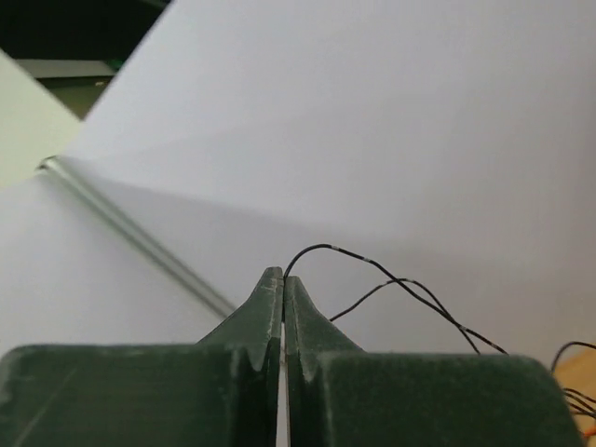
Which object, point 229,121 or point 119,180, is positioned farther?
point 119,180

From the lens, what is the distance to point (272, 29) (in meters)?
0.595

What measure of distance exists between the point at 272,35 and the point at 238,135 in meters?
0.158

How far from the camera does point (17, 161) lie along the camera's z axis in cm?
96.8

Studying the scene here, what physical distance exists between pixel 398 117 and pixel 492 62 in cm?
15.3

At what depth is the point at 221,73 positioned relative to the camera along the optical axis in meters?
0.620

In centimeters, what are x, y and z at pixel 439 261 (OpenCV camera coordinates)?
(25.0, 6.7, 71.9)

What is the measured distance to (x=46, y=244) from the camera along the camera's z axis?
0.548 metres

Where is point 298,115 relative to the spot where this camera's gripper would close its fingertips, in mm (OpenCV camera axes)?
(5, -192, 490)

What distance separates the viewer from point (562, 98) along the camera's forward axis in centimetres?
61.3

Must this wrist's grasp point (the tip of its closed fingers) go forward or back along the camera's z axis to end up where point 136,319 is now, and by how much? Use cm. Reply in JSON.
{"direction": "forward", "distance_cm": 43.6}

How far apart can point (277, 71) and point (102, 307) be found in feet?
1.415

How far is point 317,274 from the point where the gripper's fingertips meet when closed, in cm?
59.5

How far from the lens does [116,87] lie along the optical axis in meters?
0.630

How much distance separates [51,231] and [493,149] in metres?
0.685

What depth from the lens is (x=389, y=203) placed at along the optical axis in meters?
0.685

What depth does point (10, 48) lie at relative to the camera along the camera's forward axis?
7.202 ft

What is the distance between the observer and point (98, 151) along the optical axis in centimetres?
67.1

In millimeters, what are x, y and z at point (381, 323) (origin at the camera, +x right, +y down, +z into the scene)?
(159, 191, 771)

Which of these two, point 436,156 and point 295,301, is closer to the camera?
point 295,301

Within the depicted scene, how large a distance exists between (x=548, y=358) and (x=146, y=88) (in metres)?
0.877

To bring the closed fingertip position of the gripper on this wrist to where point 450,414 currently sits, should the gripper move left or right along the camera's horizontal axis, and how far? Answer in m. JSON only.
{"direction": "right", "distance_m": 0.017}

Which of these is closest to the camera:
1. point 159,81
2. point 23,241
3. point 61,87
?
point 23,241

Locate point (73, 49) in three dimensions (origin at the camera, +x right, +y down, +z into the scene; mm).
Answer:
(-1539, -1187, 2689)

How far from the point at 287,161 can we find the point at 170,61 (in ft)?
0.779

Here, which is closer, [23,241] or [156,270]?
[23,241]

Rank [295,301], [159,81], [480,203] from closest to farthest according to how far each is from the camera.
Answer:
[295,301]
[159,81]
[480,203]
